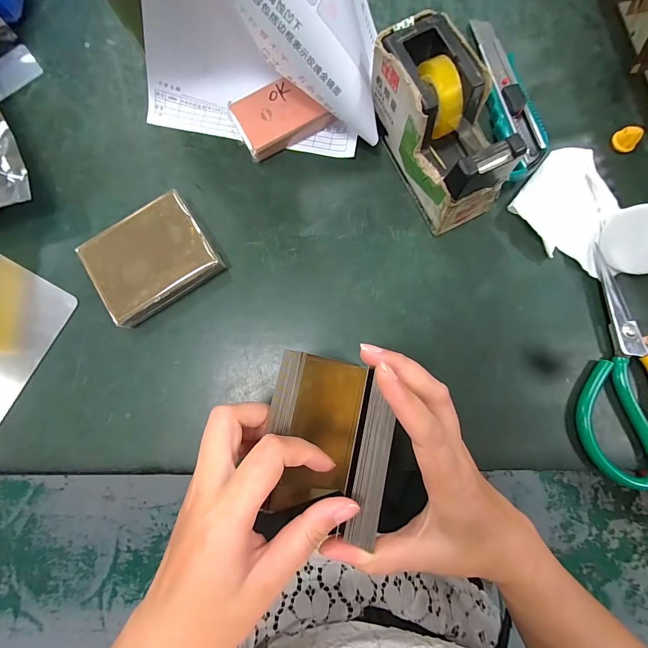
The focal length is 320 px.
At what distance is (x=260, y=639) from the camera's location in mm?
295

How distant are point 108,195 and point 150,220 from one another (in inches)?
2.75

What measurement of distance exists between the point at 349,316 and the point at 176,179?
212 millimetres

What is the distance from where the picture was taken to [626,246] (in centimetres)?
26.2

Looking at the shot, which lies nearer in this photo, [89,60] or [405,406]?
[405,406]

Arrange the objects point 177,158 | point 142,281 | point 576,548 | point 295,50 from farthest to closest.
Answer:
point 576,548 → point 177,158 → point 142,281 → point 295,50

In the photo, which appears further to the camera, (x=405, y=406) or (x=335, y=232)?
(x=335, y=232)

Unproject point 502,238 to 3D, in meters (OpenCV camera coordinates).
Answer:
(0.159, -0.076, 0.286)

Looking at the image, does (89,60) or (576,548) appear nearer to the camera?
(89,60)

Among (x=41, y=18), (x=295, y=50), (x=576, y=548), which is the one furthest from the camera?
(x=576, y=548)

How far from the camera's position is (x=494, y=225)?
28.8 cm

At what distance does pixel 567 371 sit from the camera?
0.268m

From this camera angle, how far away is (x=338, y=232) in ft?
0.953

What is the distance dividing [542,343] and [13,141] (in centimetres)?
50.8

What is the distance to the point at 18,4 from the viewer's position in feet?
1.115

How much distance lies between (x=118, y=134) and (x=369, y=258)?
27.9 cm

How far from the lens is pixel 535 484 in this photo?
36.25 inches

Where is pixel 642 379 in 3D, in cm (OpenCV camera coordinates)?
(26.0, 4.5, 26.2)

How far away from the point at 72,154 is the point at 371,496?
0.406 m

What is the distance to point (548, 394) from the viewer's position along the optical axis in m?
0.265

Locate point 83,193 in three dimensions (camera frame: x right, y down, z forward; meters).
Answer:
(-0.231, -0.126, 0.309)

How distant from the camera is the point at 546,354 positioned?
10.69 inches

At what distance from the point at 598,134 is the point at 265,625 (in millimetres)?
547
